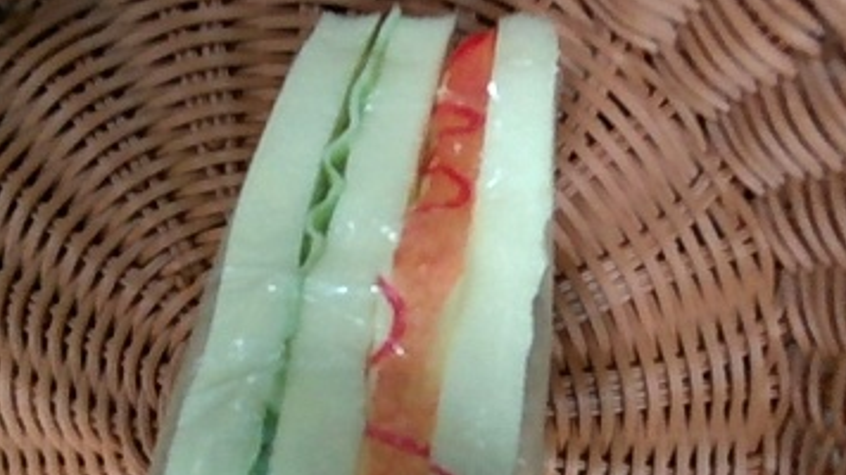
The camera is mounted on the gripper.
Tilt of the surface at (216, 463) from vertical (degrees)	54
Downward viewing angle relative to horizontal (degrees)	76
